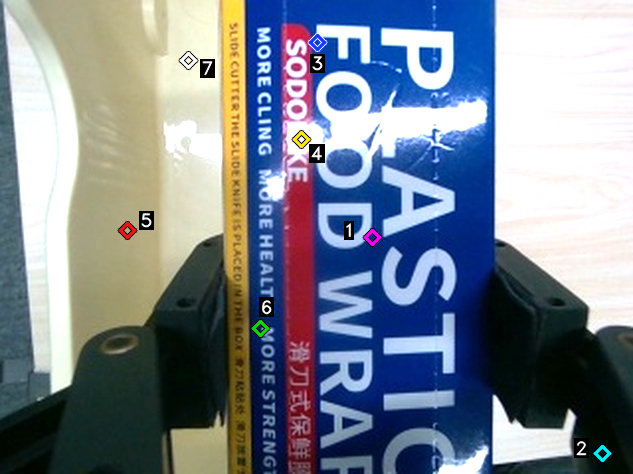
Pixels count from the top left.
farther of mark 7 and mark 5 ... mark 7
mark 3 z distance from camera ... 3 inches
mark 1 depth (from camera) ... 3 inches
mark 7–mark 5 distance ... 6 inches
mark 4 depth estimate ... 3 inches
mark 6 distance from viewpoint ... 3 inches
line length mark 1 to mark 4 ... 1 inch
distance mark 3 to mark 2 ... 3 inches
